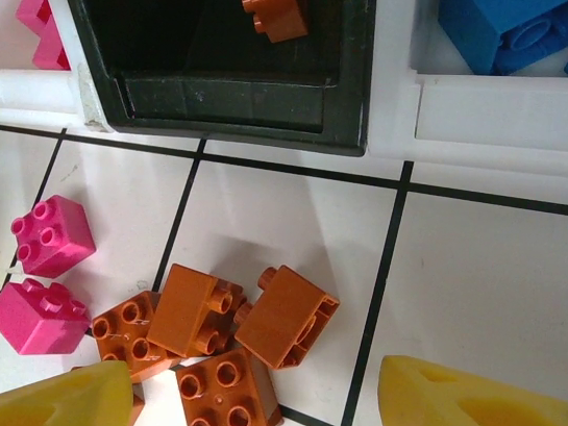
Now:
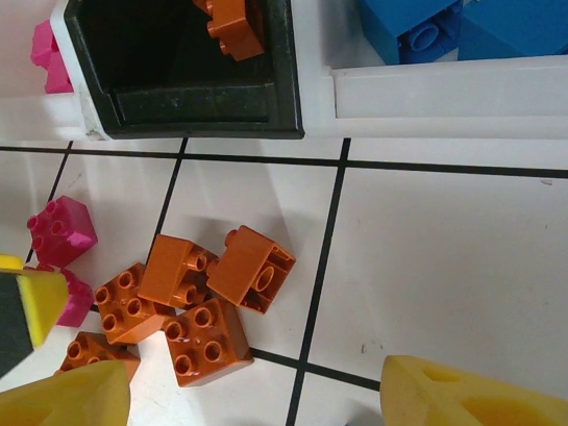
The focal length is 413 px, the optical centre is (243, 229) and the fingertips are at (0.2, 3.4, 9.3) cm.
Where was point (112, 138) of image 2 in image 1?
[116, 130]
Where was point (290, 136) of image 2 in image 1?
[346, 153]
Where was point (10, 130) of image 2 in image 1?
out of view
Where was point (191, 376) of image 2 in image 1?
out of view
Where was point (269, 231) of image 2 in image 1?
[309, 264]
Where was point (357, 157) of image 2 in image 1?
[424, 181]
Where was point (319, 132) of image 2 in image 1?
[388, 153]
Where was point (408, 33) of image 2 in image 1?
[515, 29]
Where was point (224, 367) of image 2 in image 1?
out of view
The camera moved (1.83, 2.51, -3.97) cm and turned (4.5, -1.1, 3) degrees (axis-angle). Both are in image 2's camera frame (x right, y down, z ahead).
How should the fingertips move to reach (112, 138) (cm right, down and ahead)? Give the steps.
Match in image 1: (116, 130)
Lens distortion: small
Without the rotation = (116, 130) rotated by (-4.5, 1.1, -3) degrees = (122, 171)
Parallax in y = 171 − 138 = 33 px
Pixels from centre = 171 − 229 = -58 px
Depth = (focal length × move down − pixels from centre × move ahead) ÷ parallax = (413 × 2.51 − (-58) × (-3.97)) ÷ 33 = (1036.63 − 230.26) ÷ 33 = 806.37 ÷ 33 = 24.4 cm
Right of the camera = (x − centre x) × depth ÷ focal length = (112 − 243) × 24.4 ÷ 413 = -7.7 cm
Down from the camera = (y − centre y) × depth ÷ focal length = (138 − 229) × 24.4 ÷ 413 = -5.4 cm
From the fingertips = (right, down, depth) − fingertips = (-7.7, -5.4, 24.4) − (0.2, 3.4, 9.3) = (-7.9, -8.8, 15.1) cm
Between the fingers? no
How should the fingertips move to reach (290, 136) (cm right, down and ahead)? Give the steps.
Match in image 1: (346, 153)
Lens distortion: small
Without the rotation = (346, 153) rotated by (-4.5, 1.1, -3) degrees = (350, 180)
Parallax in x = 350 − 290 = 60 px
Pixels from centre = 350 − 243 = 107 px
Depth = (focal length × move right − pixels from centre × move ahead) ÷ parallax = (413 × 1.83 − 107 × (-3.97)) ÷ 60 = (755.79 − (-424.79)) ÷ 60 = 1180.58 ÷ 60 = 19.7 cm
Right of the camera = (x − centre x) × depth ÷ focal length = (290 − 243) × 19.7 ÷ 413 = 2.2 cm
Down from the camera = (y − centre y) × depth ÷ focal length = (136 − 229) × 19.7 ÷ 413 = -4.4 cm
From the fingertips = (right, down, depth) − fingertips = (2.2, -4.4, 19.7) − (0.2, 3.4, 9.3) = (2.0, -7.8, 10.4) cm
Between the fingers? no
